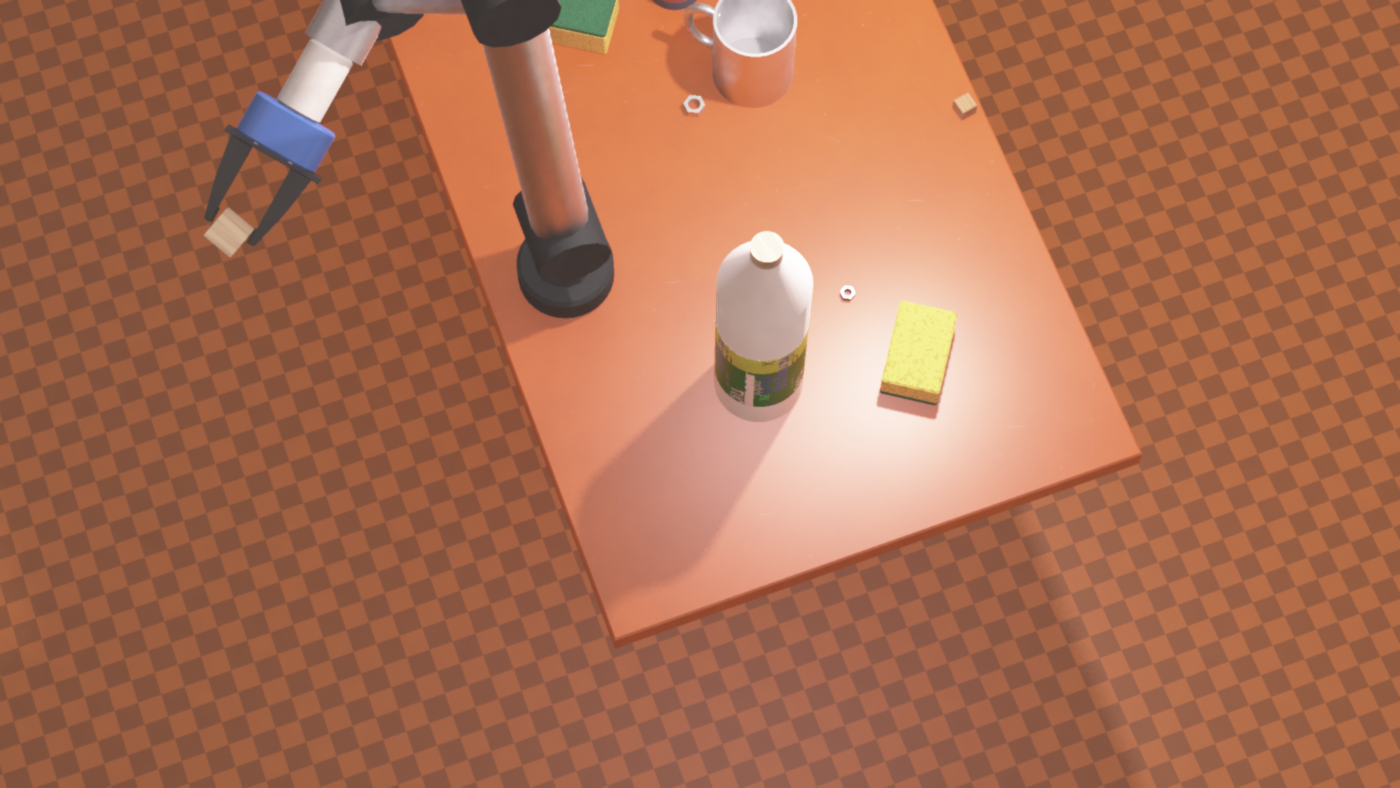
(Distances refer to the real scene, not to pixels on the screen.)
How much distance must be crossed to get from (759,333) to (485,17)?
0.466 metres

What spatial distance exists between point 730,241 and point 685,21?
232 mm

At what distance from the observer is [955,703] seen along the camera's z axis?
3.434 metres

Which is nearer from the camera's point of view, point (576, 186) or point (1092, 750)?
point (576, 186)

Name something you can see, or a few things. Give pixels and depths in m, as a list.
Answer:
- nut [692, 111]: 2.829 m
- block [229, 232]: 2.424 m

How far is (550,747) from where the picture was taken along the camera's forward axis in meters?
3.411

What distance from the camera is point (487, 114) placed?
2838 mm

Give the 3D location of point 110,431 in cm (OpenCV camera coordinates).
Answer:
(-76.2, 4.8, 356.6)

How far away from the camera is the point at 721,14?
278.9 centimetres

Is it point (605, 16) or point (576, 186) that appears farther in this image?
point (605, 16)

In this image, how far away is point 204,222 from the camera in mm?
3679

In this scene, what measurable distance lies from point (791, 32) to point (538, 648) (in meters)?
1.023

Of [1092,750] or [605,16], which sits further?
[1092,750]

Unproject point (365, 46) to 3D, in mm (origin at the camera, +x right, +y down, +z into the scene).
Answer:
(-293, -304, 2413)

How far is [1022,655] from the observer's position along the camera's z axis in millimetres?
3458

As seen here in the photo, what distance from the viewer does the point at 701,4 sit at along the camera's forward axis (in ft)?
9.127

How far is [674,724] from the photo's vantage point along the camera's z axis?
3.422 metres

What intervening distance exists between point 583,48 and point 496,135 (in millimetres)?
133
